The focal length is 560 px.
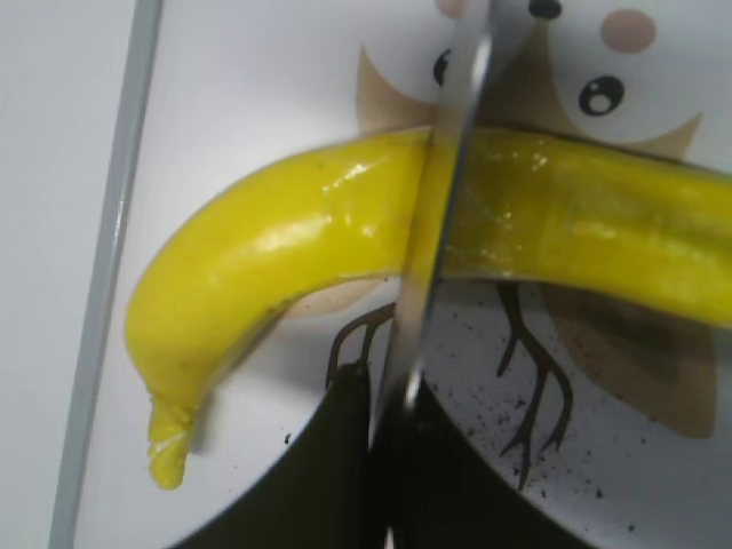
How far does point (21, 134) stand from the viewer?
0.155 m

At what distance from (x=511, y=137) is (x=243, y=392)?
9.6 centimetres

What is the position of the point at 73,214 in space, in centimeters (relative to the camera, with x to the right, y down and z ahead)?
(-8.1, -1.2, 15.5)

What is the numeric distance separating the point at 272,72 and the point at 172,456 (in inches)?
3.99

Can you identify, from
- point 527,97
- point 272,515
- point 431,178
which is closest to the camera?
point 272,515

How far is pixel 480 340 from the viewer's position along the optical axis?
145mm

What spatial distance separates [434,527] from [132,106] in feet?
0.420

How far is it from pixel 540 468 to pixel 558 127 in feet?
0.286

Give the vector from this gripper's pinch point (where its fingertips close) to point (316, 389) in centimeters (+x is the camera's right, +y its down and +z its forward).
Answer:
(-1.6, 0.3, 3.0)

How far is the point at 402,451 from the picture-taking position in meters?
0.088

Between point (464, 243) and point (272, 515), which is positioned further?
point (464, 243)

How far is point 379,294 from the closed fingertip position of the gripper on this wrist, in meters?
0.034

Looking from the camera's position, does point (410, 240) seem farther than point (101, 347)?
No

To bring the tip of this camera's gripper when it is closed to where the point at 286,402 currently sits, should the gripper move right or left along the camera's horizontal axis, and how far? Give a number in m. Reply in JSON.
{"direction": "left", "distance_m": 0.025}

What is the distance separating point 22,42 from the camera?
5.96 inches

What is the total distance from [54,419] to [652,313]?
0.538 feet

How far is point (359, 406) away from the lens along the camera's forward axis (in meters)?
0.097

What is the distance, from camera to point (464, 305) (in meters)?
0.144

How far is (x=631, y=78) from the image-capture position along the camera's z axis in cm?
13.4

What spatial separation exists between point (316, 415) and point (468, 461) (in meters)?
0.027

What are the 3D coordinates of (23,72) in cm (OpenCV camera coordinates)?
(-9.3, -5.0, 15.3)

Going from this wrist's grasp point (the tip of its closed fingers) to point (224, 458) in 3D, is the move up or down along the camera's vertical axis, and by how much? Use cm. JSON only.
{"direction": "down", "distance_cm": 2.3}

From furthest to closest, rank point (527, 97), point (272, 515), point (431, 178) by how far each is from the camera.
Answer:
point (527, 97), point (431, 178), point (272, 515)

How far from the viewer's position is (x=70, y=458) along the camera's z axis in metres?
0.160

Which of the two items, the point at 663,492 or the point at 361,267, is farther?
the point at 663,492

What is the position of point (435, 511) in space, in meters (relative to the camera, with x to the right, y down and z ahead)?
(0.008, 0.030, 0.068)

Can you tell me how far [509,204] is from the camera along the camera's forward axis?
112 mm
